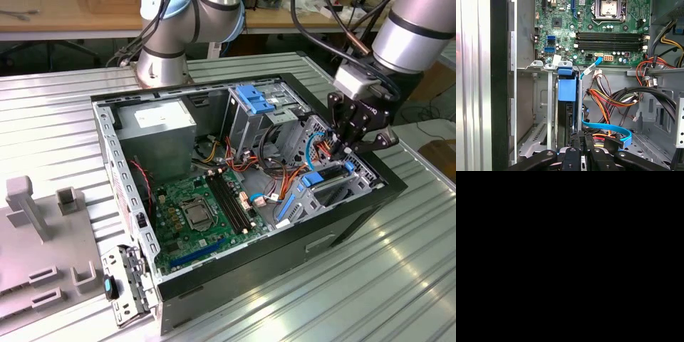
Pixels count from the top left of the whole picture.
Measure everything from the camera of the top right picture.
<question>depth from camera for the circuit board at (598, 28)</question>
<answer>12.0 inches</answer>
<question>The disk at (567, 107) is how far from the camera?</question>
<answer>7.0 inches</answer>
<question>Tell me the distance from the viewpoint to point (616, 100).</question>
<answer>10.8 inches</answer>
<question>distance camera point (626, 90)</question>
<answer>10.6 inches</answer>
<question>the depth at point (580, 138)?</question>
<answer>6.0 inches</answer>
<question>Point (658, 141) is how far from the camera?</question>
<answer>10.3 inches</answer>
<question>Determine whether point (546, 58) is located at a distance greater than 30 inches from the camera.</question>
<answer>no</answer>
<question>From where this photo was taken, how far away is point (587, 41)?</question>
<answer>11.9 inches</answer>
